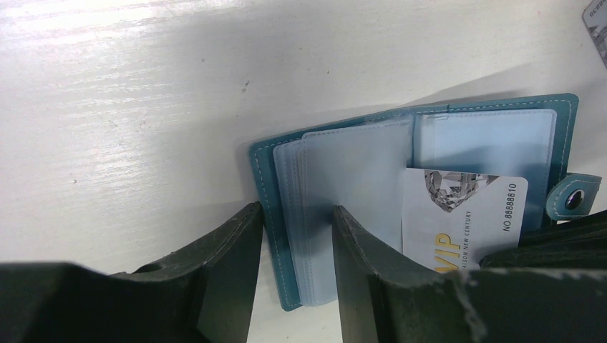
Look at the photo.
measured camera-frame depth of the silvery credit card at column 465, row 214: 15 cm
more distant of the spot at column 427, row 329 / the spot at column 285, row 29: The spot at column 285, row 29
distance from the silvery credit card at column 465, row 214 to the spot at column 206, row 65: 13 cm
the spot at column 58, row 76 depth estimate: 11 cm
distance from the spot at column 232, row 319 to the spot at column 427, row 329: 7 cm
